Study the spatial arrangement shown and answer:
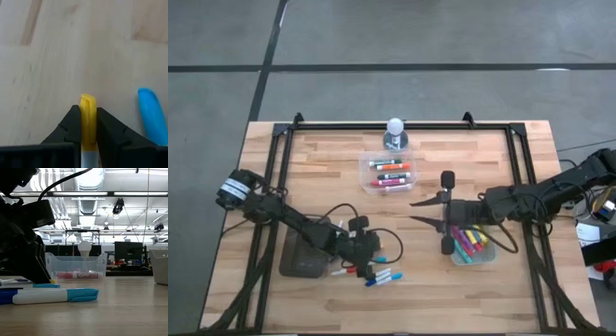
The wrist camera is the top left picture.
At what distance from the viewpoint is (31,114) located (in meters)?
0.12

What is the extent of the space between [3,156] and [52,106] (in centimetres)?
8.4

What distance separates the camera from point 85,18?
0.14m

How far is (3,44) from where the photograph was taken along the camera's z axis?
139mm

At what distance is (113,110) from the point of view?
115mm

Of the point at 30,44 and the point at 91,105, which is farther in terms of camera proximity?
the point at 30,44

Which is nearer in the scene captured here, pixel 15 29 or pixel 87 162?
pixel 87 162

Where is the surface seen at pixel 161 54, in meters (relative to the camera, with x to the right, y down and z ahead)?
(0.062, -0.024, 0.129)

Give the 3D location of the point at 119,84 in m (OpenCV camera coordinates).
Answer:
(0.027, 0.001, 0.122)

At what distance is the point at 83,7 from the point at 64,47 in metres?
0.05

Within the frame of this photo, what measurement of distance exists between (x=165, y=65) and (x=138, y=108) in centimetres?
4.3

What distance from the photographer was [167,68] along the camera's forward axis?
0.12m

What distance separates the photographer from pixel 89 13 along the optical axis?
0.480 ft

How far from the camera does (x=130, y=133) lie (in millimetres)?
69

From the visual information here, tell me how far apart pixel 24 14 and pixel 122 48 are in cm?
9.9

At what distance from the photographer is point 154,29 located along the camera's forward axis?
0.451ft

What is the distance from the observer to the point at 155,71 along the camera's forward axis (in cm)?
12.4

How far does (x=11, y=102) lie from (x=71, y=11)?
9.9cm

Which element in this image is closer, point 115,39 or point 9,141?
point 9,141

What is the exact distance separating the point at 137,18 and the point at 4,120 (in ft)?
0.46

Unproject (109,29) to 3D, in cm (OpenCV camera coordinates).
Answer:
(2.2, -4.8, 13.9)
